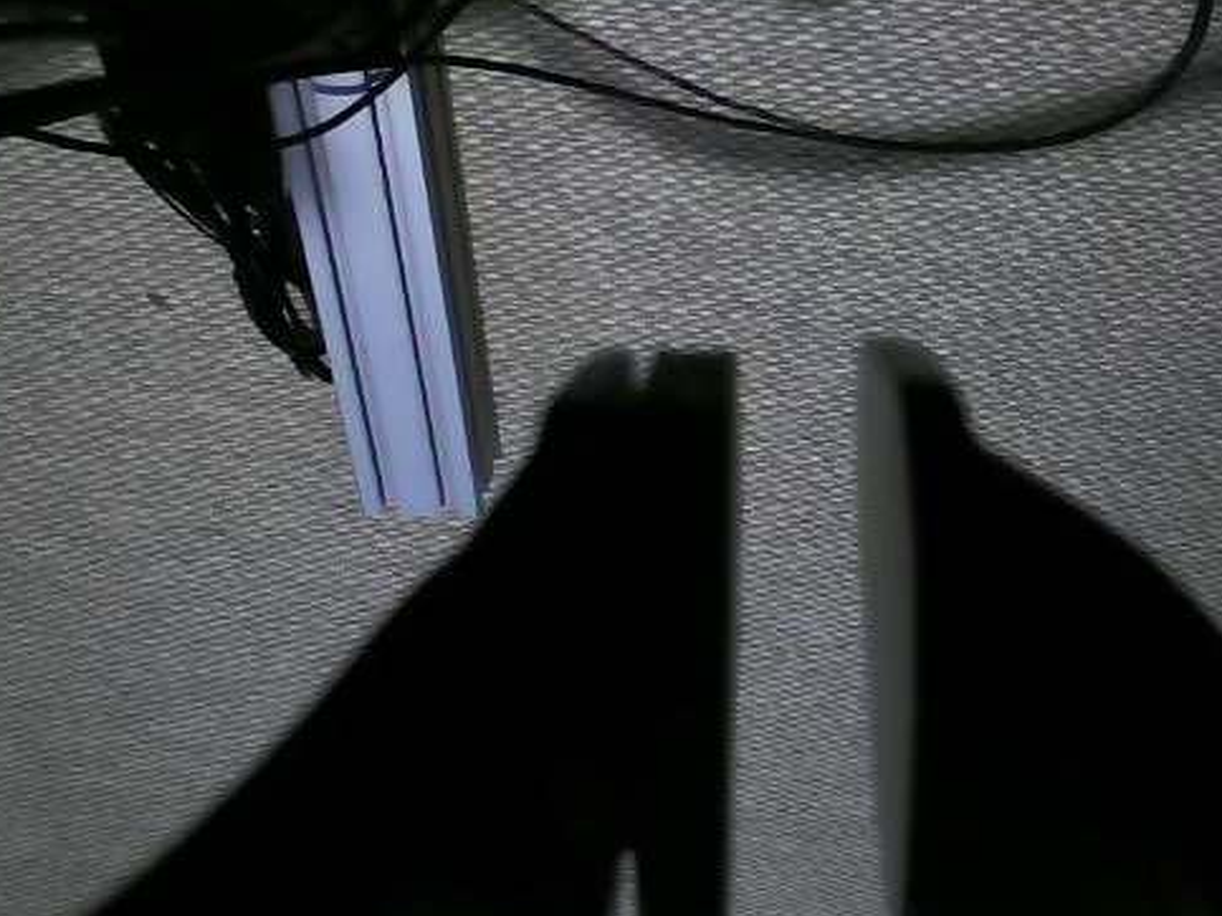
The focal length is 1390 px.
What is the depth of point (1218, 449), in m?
0.746
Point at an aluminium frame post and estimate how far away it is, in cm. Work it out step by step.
Position in the image: (401, 299)
Edges: (318, 309), (472, 283)
Apparent size = √((472 - 318)² + (309 - 283)²) = 156 px
Actual size ≈ 7.7 cm
Depth = focal length · actual size / apparent size = 1390 · 7.7 / 156 = 68.6 cm
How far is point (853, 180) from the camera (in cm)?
65.4
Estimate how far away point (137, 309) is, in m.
0.728
